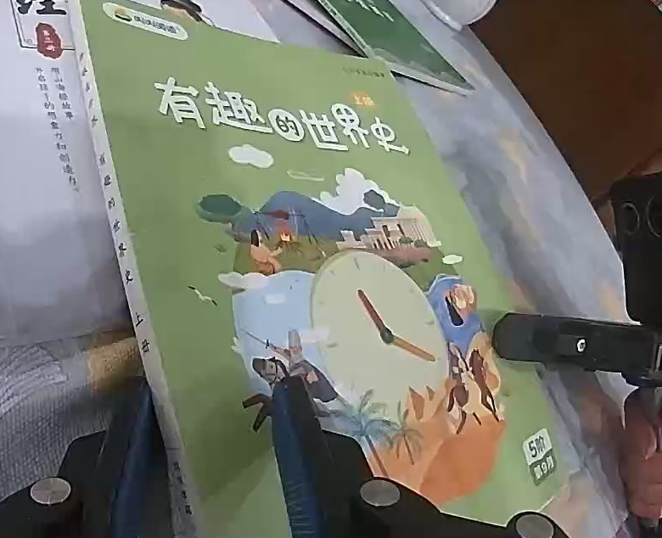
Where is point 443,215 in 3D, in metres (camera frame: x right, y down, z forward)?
(0.052, -0.024, 0.232)

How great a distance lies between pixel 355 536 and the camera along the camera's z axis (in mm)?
75

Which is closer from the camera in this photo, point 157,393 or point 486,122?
point 157,393

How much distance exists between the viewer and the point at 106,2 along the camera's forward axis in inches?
6.44

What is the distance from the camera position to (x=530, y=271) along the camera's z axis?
0.304 meters

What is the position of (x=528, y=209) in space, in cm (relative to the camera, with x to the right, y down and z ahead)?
(14.7, -4.2, 36.2)

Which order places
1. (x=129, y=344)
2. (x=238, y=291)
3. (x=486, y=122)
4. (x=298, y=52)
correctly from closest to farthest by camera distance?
(x=129, y=344)
(x=238, y=291)
(x=298, y=52)
(x=486, y=122)

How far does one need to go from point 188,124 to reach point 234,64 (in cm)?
4.9

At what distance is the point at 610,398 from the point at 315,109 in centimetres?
26.5

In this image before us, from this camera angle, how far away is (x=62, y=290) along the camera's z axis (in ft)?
0.364

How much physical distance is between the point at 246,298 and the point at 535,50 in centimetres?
68.2

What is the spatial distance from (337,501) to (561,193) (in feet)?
1.500

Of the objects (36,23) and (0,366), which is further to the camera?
(36,23)

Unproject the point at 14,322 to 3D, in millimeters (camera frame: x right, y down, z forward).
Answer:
(-69, 12, 100)

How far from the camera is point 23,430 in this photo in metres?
0.092

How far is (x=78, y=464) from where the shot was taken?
8.0 centimetres

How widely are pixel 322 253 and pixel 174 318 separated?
0.197 ft

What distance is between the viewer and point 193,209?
14.4cm

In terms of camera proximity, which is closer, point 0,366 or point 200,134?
point 0,366

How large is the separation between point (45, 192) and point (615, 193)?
11.67 inches

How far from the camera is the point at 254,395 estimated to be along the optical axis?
0.128 m

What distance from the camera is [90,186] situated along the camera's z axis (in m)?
0.129

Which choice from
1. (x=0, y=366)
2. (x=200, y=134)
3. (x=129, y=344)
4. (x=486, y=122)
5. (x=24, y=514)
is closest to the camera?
(x=24, y=514)
